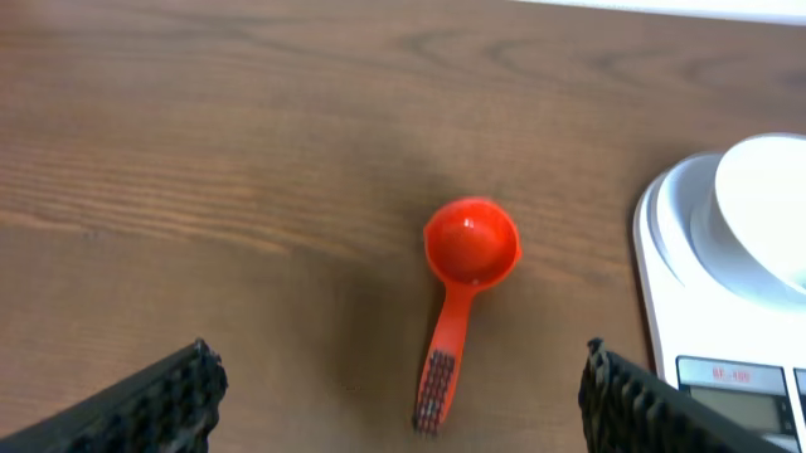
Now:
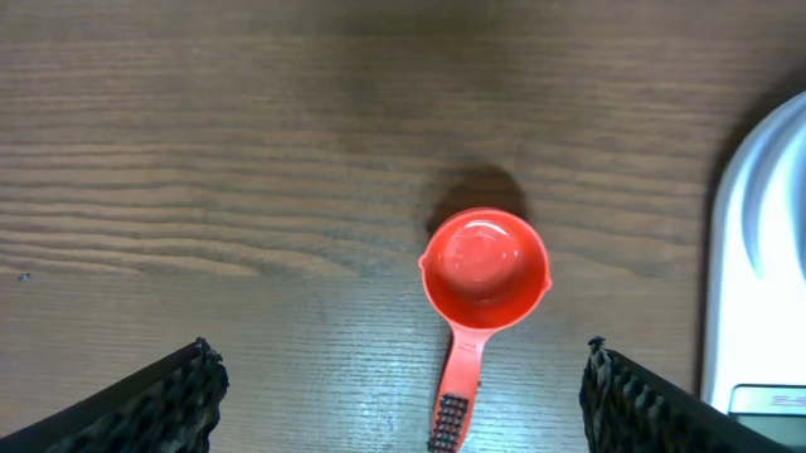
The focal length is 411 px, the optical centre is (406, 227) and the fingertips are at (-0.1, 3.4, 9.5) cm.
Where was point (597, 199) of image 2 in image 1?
[552, 226]
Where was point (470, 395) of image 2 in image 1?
[457, 351]
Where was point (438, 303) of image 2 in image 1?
[436, 264]
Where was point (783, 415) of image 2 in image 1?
[728, 391]
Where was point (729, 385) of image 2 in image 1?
[673, 357]
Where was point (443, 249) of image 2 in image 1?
[441, 225]
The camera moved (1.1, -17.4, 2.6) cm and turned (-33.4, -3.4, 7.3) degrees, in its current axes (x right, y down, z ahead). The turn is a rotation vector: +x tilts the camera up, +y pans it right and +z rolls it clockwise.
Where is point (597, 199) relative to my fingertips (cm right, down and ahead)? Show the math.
In image 1: (552, 226)
Lens distortion: small
Without the rotation = (552, 226) rotated by (33.4, 3.4, -7.3) degrees = (597, -77)
Shift in y = -77 − 199 = -276 px
Pixels from centre = -77 − 227 = -304 px
Depth = (focal length × move down − pixels from centre × move ahead) / shift = (411 × (-17.4) − (-304) × 2.6) / (-276) = (-7151.4 − (-790.4)) / (-276) = -6361 / (-276) = 23.0 cm
Right of the camera = (x − centre x) × depth / focal length = (597 − 406) × 23.0 / 411 = 10.7 cm
Down from the camera = (y − centre y) × depth / focal length = (199 − 227) × 23.0 / 411 = -1.6 cm
Offset = (right, down, depth) − fingertips = (10.7, -1.6, 23.0) − (-0.1, 3.4, 9.5) = (10.8, -5.0, 13.5) cm
Is that point where the fingertips would close? no
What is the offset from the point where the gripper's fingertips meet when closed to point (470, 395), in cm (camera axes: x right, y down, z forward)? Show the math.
In image 1: (457, 351)
Lens distortion: small
Without the rotation = (457, 351) rotated by (33.4, 3.4, -7.3) degrees = (483, 96)
Shift in y = 96 − 395 = -299 px
Pixels from centre = 96 − 227 = -131 px
Depth = (focal length × move down − pixels from centre × move ahead) / shift = (411 × (-17.4) − (-131) × 2.6) / (-299) = (-7151.4 − (-340.6)) / (-299) = -6810.8 / (-299) = 22.8 cm
Right of the camera = (x − centre x) × depth / focal length = (470 − 406) × 22.8 / 411 = 3.6 cm
Down from the camera = (y − centre y) × depth / focal length = (395 − 227) × 22.8 / 411 = 9.3 cm
Offset = (right, down, depth) − fingertips = (3.6, 9.3, 22.8) − (-0.1, 3.4, 9.5) = (3.7, 5.9, 13.3) cm
Is that point where the fingertips would close? no
